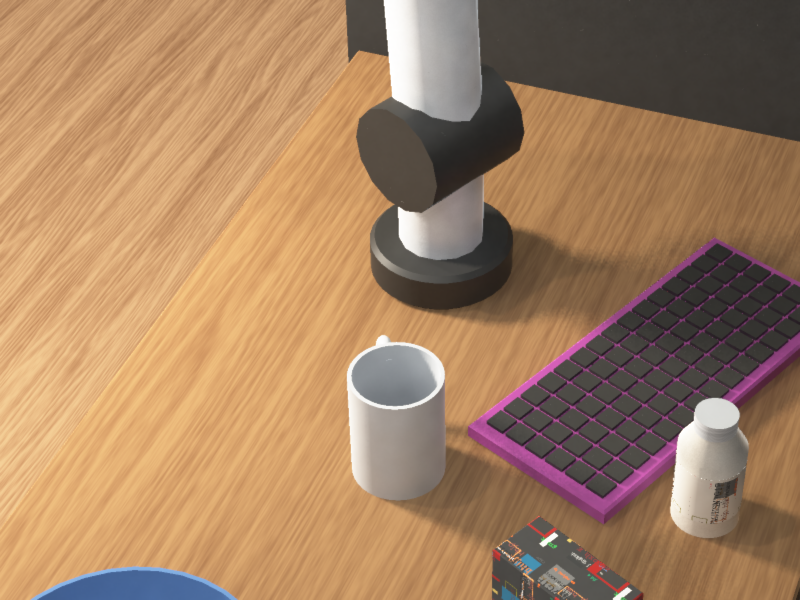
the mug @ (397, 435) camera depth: 130 centimeters.
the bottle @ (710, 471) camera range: 127 centimeters.
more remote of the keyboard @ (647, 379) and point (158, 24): Point (158, 24).
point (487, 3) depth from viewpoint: 170 centimeters.
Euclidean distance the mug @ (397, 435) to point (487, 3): 54 centimeters.
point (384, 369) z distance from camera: 135 centimeters.
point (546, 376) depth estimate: 141 centimeters.
